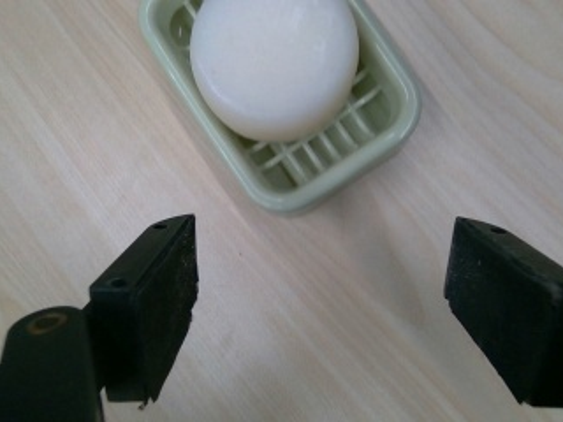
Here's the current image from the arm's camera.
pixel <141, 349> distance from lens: 0.068 meters
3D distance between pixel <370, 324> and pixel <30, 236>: 0.185 meters
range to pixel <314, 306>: 0.190 meters
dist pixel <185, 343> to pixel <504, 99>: 0.198 meters
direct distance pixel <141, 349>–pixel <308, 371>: 0.139 meters
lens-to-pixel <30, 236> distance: 0.206 meters
